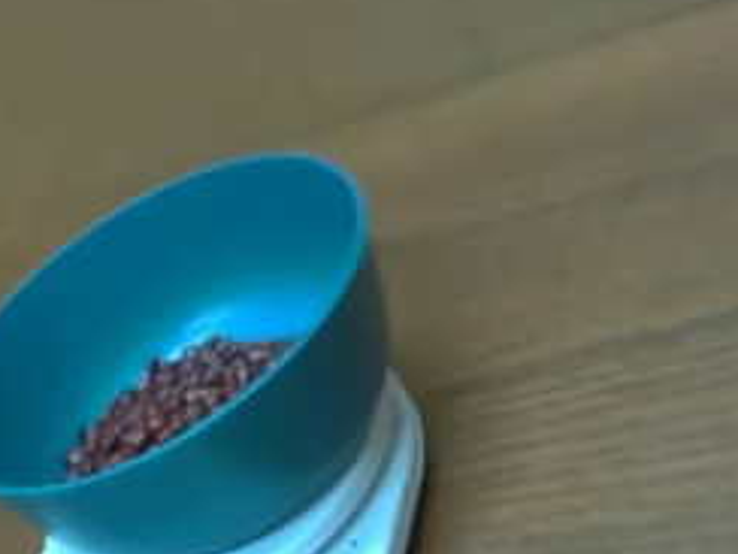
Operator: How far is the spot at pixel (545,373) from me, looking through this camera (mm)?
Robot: 387 mm
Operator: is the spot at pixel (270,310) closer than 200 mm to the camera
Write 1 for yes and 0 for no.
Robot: 0
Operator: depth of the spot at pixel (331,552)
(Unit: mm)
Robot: 322 mm
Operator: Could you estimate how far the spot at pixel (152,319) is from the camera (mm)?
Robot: 413 mm
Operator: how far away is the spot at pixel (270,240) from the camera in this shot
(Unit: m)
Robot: 0.396 m
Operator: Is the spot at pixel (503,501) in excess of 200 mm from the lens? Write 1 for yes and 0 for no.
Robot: 1
